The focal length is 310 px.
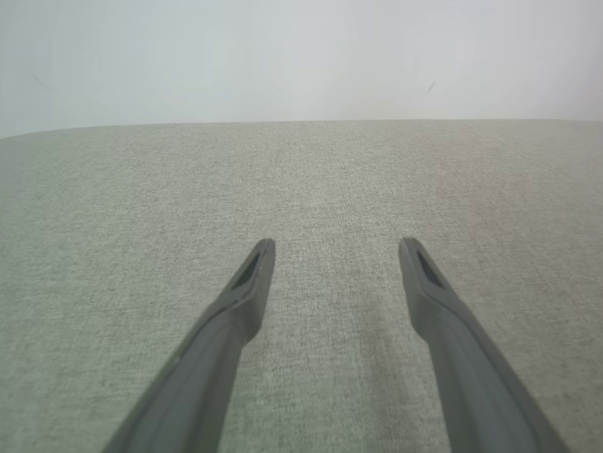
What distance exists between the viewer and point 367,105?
0.50m

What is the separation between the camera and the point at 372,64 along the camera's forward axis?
46.5cm

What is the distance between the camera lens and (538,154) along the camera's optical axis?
248 mm

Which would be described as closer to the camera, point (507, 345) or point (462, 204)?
point (507, 345)

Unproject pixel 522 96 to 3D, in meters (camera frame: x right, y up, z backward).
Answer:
(0.391, 0.232, -0.499)

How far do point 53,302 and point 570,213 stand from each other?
298mm

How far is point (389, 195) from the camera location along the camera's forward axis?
200 millimetres

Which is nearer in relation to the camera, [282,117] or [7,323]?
[7,323]

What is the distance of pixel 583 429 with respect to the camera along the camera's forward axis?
9.3 cm

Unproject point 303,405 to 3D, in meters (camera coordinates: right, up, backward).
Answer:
(0.001, -0.065, -0.107)

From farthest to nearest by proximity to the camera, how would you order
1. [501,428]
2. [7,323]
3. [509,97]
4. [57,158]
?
[509,97], [57,158], [7,323], [501,428]

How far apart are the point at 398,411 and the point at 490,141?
0.886ft

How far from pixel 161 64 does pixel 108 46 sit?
0.222 ft

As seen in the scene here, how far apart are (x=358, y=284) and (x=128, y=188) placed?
173mm

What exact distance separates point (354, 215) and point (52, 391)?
15.9 centimetres

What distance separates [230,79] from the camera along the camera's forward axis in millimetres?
468

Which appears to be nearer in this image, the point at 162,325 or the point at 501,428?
the point at 501,428

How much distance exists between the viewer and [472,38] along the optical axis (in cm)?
44.7

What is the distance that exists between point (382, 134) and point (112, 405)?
0.916 feet

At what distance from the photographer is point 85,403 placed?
11.2 cm

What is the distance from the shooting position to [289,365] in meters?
0.12

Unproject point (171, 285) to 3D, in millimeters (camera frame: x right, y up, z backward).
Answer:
(-61, -28, -150)

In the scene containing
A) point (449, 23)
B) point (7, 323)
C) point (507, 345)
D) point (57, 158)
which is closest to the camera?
point (507, 345)
